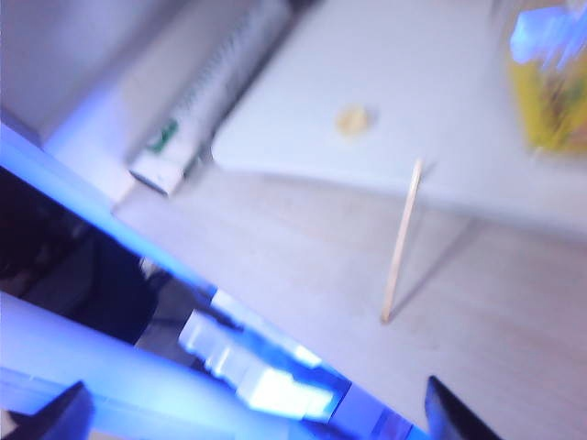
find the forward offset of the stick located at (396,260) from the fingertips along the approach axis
Around 234 mm forward.
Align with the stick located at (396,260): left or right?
Easy: right.
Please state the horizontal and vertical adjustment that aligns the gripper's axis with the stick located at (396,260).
You'd move 91 mm right and 143 mm down.
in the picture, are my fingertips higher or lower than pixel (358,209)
The fingertips are lower in the picture.
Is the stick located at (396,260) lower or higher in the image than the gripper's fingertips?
In the image, the stick located at (396,260) appears higher than the gripper's fingertips.
